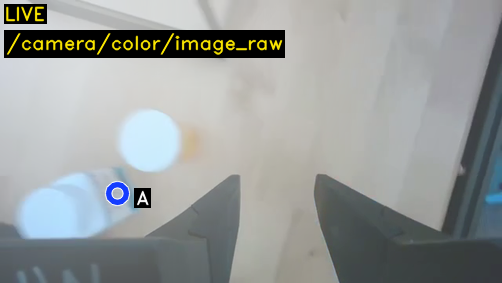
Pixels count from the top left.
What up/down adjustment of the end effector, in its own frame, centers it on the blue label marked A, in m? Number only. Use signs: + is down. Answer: 0.059
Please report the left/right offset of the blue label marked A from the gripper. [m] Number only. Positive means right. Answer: -0.127
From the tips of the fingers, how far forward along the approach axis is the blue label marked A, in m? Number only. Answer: 0.093
